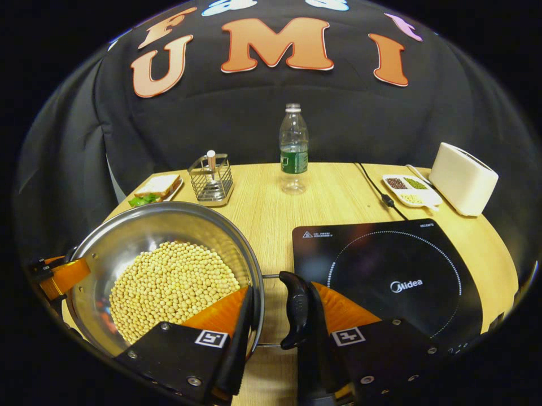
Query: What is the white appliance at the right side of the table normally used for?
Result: Toasting bread
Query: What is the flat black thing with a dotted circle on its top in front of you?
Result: It is an induction cooktop.
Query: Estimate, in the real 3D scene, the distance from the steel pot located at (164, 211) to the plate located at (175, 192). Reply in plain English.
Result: About 26.8 cm.
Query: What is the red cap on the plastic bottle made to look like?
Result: The cap on the plastic bottle isn't red; it is white.
